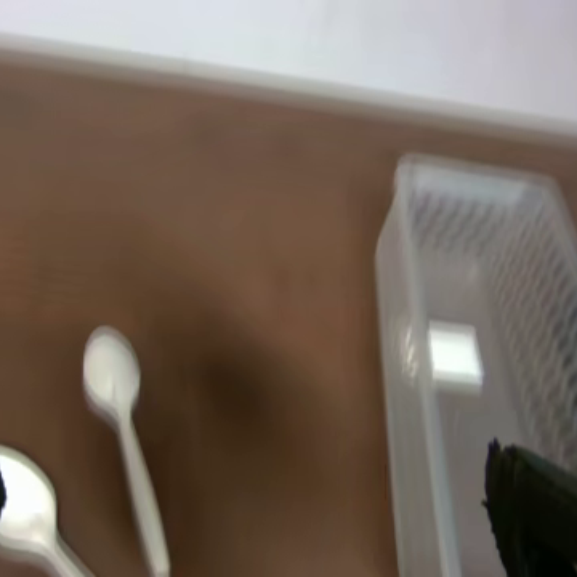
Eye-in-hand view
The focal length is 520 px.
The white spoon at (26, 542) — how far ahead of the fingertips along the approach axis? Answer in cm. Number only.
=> 12.9
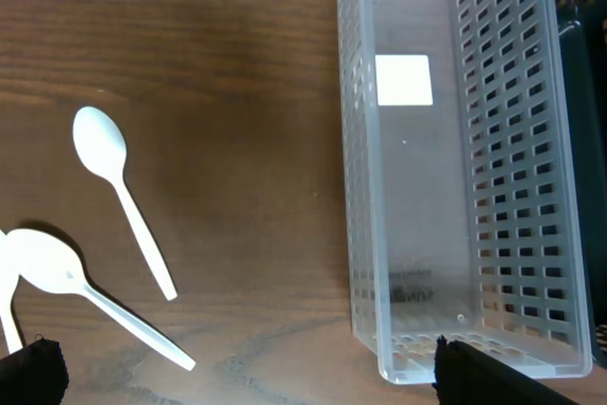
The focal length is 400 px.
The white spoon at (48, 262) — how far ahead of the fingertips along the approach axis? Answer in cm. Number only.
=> 18.5
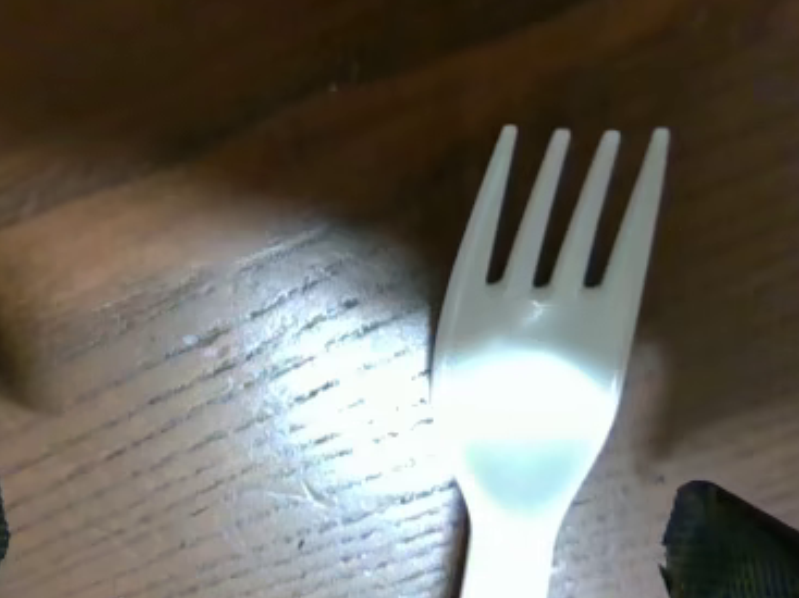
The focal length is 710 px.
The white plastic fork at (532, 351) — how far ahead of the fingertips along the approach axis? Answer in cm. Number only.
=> 0.9
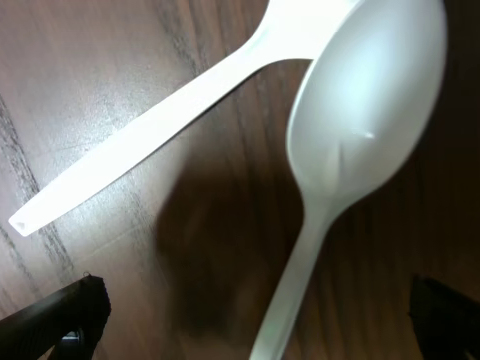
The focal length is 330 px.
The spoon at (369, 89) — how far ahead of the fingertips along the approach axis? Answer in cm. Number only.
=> 2.7
